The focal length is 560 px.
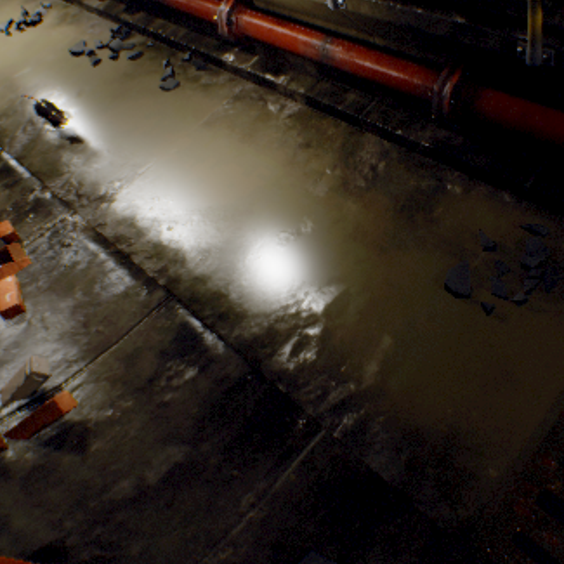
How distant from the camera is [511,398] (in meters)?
2.43

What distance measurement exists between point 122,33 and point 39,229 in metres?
2.50

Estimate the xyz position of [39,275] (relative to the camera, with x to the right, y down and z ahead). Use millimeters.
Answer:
(-1492, -63, 3744)

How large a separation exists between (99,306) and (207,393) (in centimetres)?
98

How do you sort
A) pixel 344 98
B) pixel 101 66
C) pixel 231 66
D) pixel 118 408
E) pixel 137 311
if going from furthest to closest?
pixel 101 66
pixel 231 66
pixel 344 98
pixel 137 311
pixel 118 408

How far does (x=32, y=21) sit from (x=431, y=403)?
6.07 meters

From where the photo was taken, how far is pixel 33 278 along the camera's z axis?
12.2ft

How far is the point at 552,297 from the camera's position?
2.60 metres

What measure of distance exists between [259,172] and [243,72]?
1100 millimetres

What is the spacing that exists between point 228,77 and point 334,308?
252 cm

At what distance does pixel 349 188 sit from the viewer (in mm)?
3459

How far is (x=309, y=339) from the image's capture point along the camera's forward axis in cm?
297

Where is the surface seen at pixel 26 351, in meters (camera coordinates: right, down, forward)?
(-1.37, 0.36, 3.33)

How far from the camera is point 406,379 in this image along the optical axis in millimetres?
2660

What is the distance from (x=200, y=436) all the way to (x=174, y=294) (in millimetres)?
1028

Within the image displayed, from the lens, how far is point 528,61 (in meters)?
2.25

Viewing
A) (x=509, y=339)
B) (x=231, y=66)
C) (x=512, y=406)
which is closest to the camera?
(x=512, y=406)

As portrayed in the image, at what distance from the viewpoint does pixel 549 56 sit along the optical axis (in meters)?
2.18

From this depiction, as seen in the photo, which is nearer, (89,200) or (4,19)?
(89,200)

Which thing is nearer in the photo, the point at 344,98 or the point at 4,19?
the point at 344,98

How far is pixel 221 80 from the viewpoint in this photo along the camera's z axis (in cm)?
460

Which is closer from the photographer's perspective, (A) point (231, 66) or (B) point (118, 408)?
(B) point (118, 408)

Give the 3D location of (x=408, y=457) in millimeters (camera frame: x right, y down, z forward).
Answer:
(575, 770, 2469)
